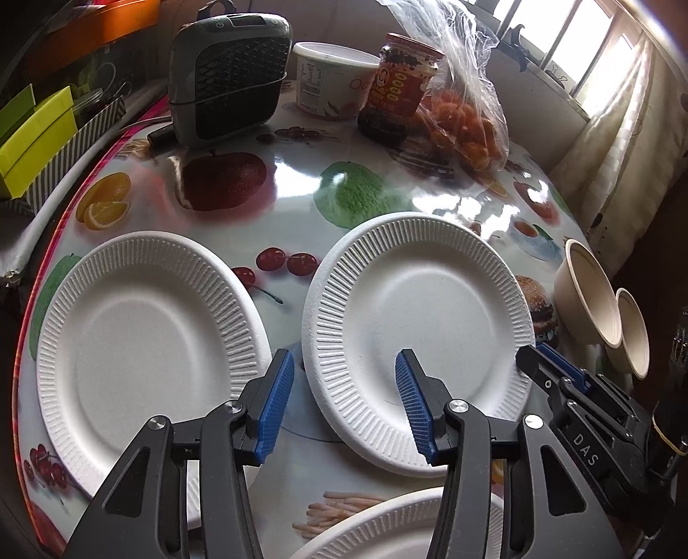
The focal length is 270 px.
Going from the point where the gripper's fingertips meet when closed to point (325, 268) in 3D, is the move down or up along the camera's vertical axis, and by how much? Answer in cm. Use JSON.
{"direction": "up", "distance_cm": 4.7}

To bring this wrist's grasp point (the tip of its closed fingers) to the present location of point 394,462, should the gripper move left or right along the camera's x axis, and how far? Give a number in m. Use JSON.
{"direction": "right", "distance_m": 0.027}

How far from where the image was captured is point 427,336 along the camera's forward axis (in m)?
0.164

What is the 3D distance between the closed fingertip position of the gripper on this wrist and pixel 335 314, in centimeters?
2.7

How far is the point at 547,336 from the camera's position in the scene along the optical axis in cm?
19.9

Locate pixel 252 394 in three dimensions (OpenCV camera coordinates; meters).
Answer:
(-0.032, 0.036, 0.084)

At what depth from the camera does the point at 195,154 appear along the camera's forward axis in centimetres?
20.4

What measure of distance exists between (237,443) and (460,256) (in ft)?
0.610

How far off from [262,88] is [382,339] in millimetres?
240

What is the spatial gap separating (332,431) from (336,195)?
176 millimetres

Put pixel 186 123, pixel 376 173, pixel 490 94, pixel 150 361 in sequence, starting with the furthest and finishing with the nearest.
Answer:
pixel 490 94, pixel 376 173, pixel 186 123, pixel 150 361

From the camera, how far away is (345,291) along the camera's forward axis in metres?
0.154

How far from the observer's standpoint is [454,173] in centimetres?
28.7

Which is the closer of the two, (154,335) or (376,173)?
(154,335)

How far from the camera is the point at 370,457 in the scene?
11.5cm

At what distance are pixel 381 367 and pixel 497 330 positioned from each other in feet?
0.324

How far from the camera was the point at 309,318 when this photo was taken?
0.454 feet

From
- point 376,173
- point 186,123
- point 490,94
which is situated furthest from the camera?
point 490,94

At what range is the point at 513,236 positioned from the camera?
0.843ft

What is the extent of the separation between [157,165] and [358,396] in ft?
0.855

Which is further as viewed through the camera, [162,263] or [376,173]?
[376,173]

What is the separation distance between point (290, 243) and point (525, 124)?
2.173 feet

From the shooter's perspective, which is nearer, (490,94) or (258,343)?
(258,343)

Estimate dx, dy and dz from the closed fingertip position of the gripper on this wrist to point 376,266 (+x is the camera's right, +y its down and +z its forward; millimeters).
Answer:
(21, -50, 38)

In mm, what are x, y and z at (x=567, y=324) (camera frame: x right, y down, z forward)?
(228, 35, 196)

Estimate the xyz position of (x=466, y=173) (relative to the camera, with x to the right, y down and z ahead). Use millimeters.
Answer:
(162, -154, 299)

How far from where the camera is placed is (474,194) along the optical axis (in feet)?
0.903
